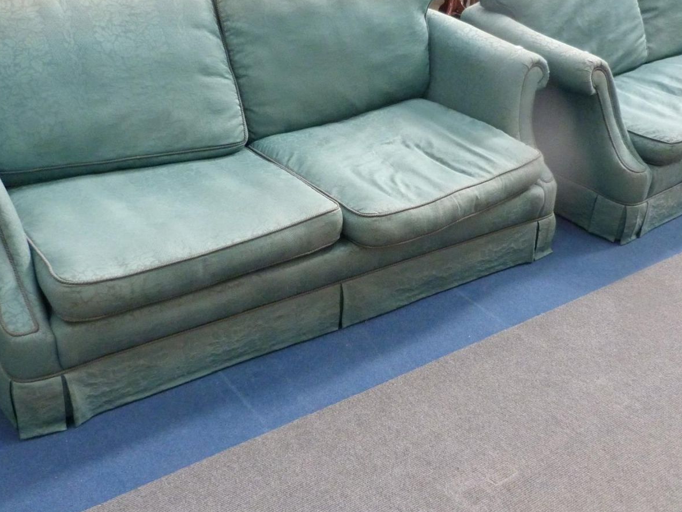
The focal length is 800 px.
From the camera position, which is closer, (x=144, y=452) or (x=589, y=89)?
(x=144, y=452)

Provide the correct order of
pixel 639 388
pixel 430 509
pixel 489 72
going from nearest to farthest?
pixel 430 509 < pixel 639 388 < pixel 489 72

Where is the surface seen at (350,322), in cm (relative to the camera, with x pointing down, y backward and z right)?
(18, -225, 3)

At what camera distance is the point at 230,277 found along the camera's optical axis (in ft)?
6.25

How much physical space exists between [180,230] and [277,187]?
12.8 inches

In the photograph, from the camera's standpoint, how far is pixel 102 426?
6.26 ft

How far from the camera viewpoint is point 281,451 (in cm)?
186

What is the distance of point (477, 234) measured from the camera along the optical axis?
2.36 metres

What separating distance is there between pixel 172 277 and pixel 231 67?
80cm

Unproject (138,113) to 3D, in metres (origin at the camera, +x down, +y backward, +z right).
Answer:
(-0.38, -2.16, -0.54)

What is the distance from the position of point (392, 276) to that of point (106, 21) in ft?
3.37

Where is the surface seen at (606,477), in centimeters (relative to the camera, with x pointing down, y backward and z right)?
(50, -182, 60)

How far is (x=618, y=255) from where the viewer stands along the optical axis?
8.76ft

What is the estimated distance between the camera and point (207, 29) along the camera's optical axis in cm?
226

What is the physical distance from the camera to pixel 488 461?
185 cm

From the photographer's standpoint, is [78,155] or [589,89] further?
[589,89]

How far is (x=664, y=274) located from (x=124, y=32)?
1803 mm

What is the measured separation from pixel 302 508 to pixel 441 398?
19.0 inches

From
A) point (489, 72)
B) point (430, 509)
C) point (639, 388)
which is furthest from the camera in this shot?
point (489, 72)

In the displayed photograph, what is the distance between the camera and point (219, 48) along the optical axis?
2283 mm

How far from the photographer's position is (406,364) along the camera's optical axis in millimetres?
2135

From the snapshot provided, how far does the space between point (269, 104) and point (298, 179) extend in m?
0.34

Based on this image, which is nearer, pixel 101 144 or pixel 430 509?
pixel 430 509
